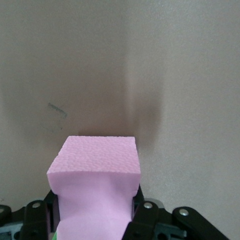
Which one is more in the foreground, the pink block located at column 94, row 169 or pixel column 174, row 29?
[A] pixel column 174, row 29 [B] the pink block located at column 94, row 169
[B] the pink block located at column 94, row 169
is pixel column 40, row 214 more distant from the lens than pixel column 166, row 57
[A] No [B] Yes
[A] No
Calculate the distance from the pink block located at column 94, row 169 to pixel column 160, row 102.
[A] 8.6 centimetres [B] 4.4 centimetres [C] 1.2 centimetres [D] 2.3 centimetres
[A] 8.6 centimetres
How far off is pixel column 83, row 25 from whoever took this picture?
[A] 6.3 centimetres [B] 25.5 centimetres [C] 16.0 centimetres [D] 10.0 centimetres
[C] 16.0 centimetres
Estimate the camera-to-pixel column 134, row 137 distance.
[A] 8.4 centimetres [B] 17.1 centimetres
[B] 17.1 centimetres
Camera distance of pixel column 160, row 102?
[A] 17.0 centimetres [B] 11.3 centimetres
[A] 17.0 centimetres
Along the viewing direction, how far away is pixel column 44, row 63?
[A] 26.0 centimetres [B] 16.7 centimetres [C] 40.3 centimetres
[B] 16.7 centimetres
